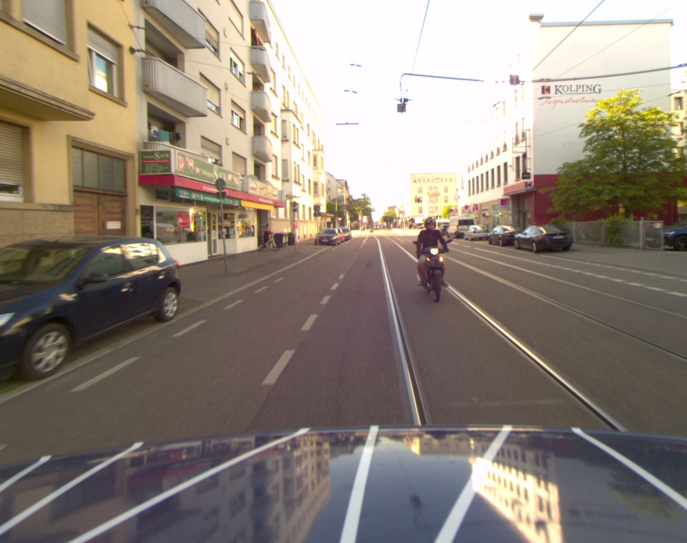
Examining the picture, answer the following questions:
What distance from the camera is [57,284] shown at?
516 centimetres

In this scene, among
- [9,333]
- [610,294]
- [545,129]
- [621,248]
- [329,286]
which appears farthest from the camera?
[545,129]

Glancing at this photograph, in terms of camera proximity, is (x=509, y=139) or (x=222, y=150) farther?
(x=509, y=139)

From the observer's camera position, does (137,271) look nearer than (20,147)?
Yes

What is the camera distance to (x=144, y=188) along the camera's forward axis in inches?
494

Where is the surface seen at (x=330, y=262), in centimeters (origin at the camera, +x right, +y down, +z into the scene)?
(-50, -48, 1882)

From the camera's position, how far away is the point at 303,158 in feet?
129

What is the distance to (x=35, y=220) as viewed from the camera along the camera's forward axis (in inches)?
357

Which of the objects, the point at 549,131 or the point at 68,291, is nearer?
the point at 68,291

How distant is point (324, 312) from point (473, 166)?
46.4 meters

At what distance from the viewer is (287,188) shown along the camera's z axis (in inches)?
1240

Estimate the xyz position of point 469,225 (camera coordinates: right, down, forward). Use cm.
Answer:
(1346, -491, 4032)

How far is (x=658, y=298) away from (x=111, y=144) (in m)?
14.4

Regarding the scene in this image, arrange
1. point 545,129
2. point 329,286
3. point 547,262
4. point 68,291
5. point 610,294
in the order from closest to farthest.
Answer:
point 68,291 < point 610,294 < point 329,286 < point 547,262 < point 545,129

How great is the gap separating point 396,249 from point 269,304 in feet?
58.0

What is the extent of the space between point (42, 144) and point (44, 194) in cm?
111

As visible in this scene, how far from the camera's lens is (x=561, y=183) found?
2915cm

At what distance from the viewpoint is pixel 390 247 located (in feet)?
89.3

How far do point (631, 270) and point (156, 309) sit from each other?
14236mm

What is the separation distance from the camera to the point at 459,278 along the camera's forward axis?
38.0 ft

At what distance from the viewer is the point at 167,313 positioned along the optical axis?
7.25m

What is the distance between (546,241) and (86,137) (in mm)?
19643

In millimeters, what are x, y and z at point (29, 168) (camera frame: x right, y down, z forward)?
(-6683, -2261, 8854)
